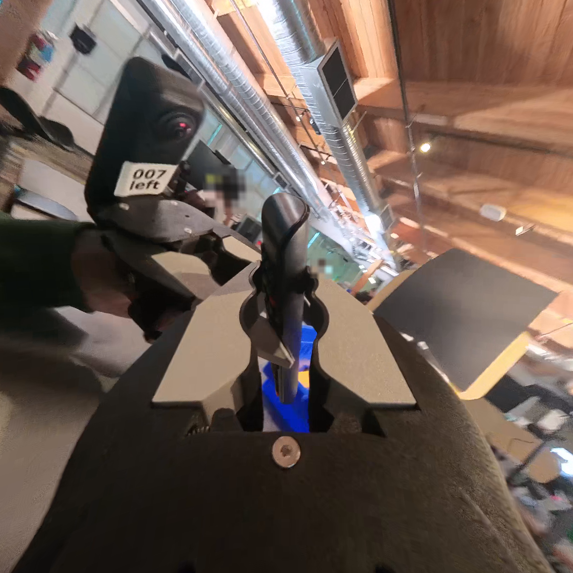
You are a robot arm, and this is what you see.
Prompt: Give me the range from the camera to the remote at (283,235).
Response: roughly 0.3 ft

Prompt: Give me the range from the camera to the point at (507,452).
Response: roughly 4.9 ft

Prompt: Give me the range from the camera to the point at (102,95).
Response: roughly 14.8 ft

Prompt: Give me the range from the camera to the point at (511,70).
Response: roughly 6.8 ft

